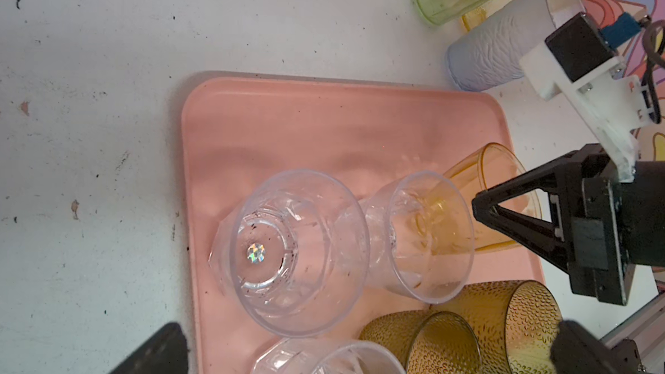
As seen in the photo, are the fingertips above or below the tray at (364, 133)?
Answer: In the photo, the fingertips are below the tray at (364, 133).
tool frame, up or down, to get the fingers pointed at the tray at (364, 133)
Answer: You'd move down.
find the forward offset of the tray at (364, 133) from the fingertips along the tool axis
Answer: Estimated 25.8 centimetres.
